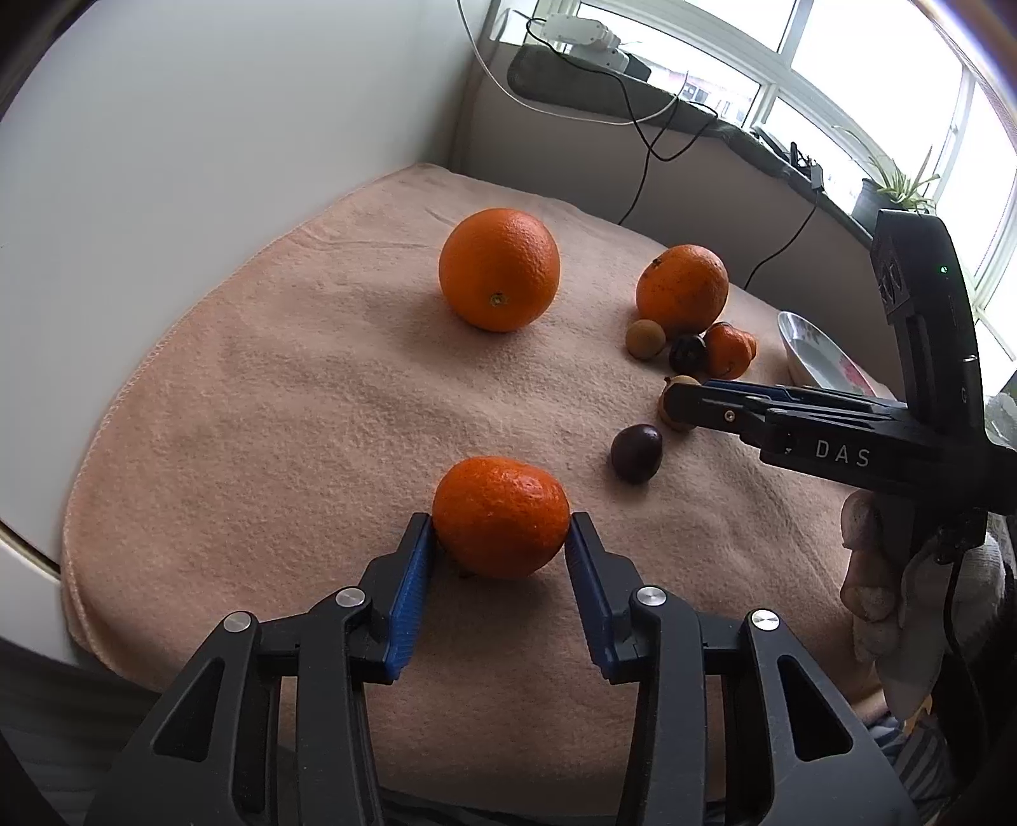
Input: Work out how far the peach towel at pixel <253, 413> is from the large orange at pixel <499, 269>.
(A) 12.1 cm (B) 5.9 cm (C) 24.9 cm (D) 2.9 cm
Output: (A) 12.1 cm
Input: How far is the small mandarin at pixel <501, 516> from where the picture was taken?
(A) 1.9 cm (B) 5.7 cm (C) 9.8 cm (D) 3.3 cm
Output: (C) 9.8 cm
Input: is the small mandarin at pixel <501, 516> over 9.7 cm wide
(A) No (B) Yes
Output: (A) No
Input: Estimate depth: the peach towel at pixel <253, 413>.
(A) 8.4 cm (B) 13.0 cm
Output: (B) 13.0 cm
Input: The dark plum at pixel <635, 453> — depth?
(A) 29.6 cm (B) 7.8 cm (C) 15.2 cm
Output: (C) 15.2 cm
